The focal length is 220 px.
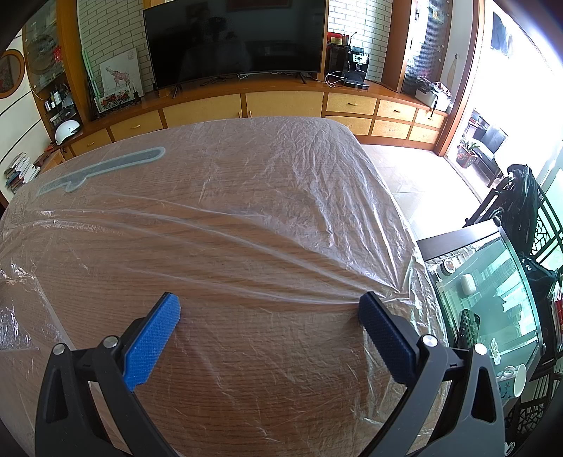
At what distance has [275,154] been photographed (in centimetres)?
19.1

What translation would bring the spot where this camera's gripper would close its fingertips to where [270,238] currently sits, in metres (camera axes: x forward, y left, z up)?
(0.007, 0.002, 0.036)

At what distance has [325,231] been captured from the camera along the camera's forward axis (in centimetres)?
14.0

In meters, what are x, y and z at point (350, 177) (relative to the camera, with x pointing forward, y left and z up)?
(0.173, -0.069, 0.051)

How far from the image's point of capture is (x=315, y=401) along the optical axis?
0.081 meters

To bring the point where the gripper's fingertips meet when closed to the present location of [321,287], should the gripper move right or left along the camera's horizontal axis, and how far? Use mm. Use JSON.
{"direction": "right", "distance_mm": 27}

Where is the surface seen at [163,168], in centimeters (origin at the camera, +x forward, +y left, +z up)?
(18.4, 10.5, 6.7)

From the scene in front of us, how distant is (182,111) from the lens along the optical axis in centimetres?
121.0

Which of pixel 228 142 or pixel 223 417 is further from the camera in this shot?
pixel 228 142

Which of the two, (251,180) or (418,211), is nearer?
(251,180)

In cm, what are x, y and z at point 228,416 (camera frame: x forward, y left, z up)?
(7.6, 2.0, -8.7)

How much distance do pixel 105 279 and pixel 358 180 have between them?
0.213m

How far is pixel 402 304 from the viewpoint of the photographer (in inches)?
4.27

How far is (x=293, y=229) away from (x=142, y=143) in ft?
0.743

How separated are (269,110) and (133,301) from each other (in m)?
1.531

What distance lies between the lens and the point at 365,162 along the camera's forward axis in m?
0.189

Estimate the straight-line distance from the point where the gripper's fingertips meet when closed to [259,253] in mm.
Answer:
28

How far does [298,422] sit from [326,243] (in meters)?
0.106

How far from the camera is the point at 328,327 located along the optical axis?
0.340 feet

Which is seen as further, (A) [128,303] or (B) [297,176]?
(B) [297,176]

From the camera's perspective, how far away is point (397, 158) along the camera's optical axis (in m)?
1.521

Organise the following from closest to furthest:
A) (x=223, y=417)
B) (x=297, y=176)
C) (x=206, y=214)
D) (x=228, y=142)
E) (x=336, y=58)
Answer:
(x=223, y=417) → (x=206, y=214) → (x=297, y=176) → (x=228, y=142) → (x=336, y=58)

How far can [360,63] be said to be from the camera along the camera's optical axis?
1.140 meters

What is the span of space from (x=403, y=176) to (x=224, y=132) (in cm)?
161.8

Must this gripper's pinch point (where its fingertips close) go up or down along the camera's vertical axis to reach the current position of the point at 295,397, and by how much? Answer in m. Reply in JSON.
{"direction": "down", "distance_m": 0.040}

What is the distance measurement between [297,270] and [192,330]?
0.223 ft

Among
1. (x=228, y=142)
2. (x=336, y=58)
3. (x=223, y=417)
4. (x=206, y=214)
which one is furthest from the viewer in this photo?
(x=336, y=58)
